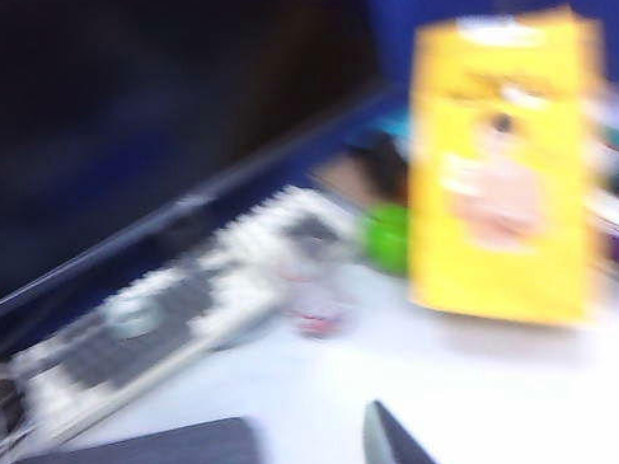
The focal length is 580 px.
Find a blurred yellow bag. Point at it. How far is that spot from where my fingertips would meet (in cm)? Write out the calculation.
Where the fingertips would meet: pixel (174, 408), depth ≈ 9.5 cm
Blurred yellow bag: pixel (500, 177), depth ≈ 55.3 cm
Forward = object depth − fingertip depth = 55.3 − 9.5 = 45.8 cm
Right of the fingertips ≈ 26.6 cm
Down from the fingertips ≈ -3.8 cm
Total distance = √(forward² + right² + down²) = √(45.8² + 26.6² + (-3.8)²) = 53.1 cm
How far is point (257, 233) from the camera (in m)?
0.77
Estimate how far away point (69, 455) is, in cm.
58.6
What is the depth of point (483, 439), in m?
0.51
